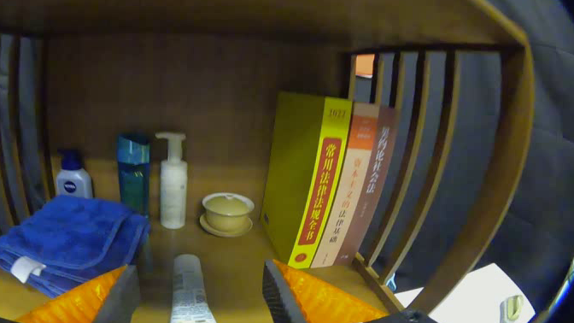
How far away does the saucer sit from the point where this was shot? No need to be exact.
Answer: About 18 in from the camera.
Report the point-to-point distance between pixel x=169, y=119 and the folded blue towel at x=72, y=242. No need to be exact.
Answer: About 11 in apart.
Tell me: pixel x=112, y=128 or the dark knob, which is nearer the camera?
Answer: I can't tell, because I don't see any dark knob.
